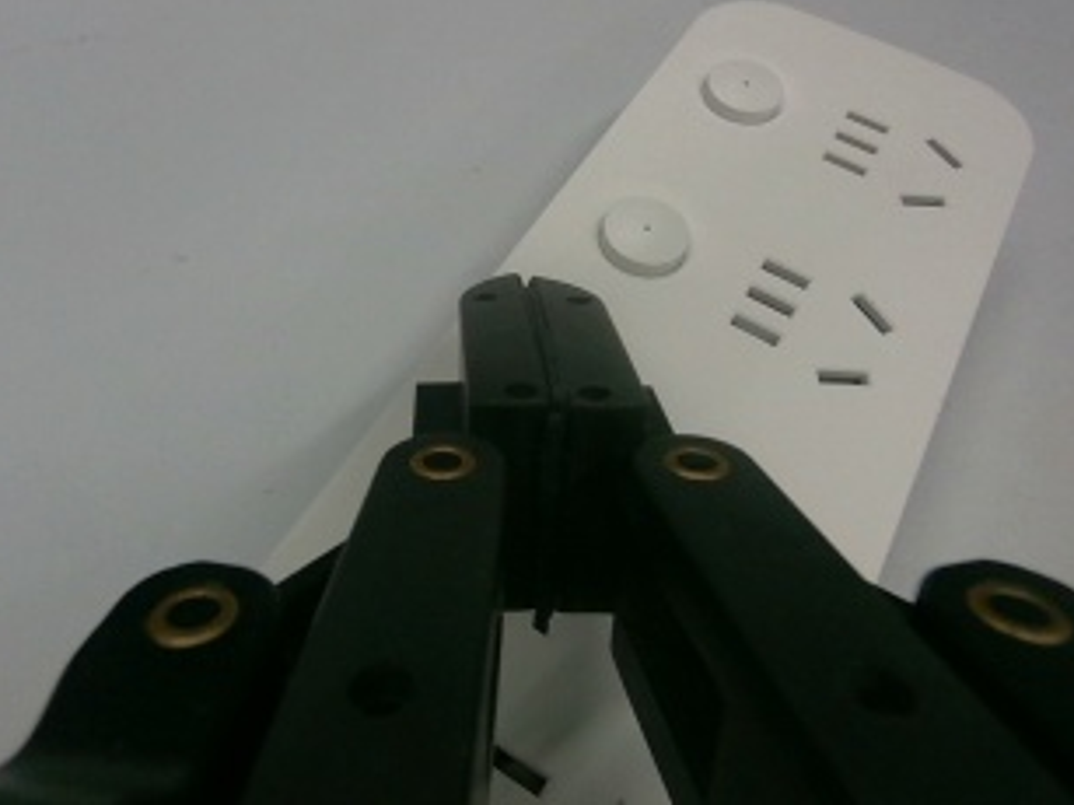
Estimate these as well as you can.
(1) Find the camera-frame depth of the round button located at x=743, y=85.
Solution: Around 0.140 m.
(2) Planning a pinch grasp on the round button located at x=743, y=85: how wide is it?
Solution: Around 0.014 m.
